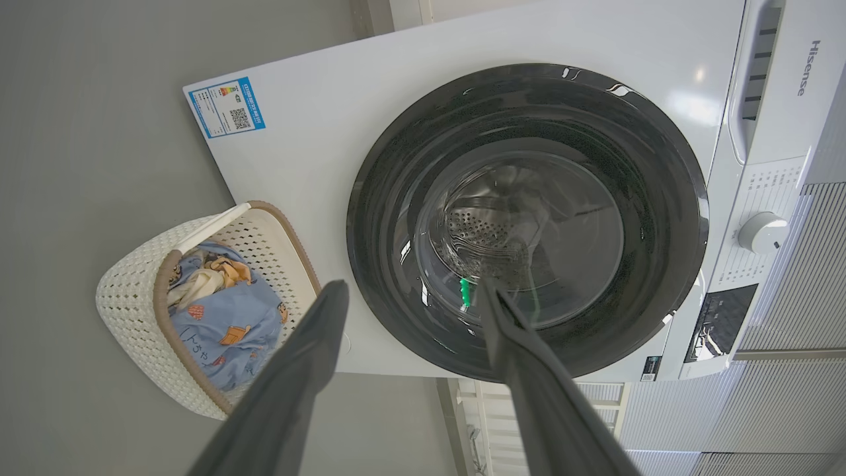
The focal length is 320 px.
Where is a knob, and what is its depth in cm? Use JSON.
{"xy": [763, 233], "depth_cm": 39.0}
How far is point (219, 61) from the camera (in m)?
0.516
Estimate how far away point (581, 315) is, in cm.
48.1
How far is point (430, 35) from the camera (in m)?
0.349
